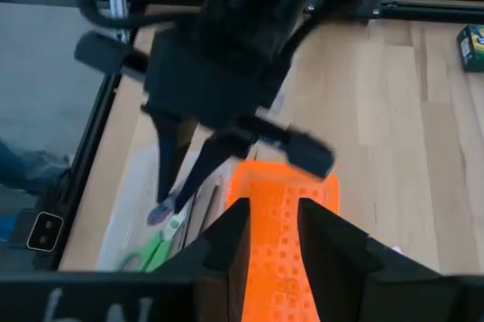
end effector to the orange lid axial: 265mm.
